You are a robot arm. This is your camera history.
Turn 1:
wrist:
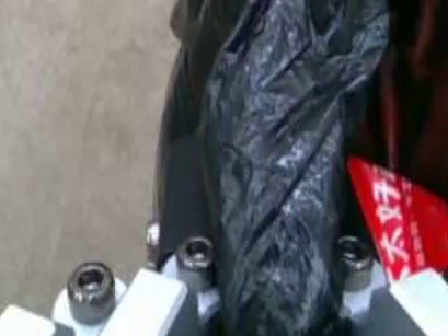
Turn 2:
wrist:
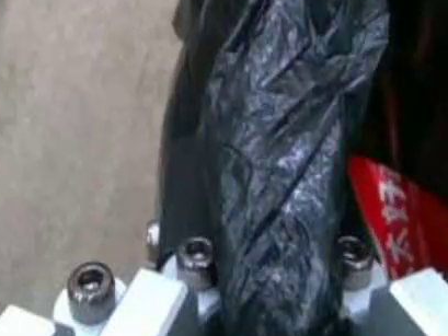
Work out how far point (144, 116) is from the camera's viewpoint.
about 18.6 inches
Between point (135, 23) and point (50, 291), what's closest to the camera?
point (50, 291)
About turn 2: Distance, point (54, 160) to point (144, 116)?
about 3.3 inches
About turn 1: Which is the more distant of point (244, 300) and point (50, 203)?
point (50, 203)
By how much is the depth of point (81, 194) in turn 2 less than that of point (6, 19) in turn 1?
2.8 inches
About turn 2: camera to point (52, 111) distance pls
about 18.6 inches
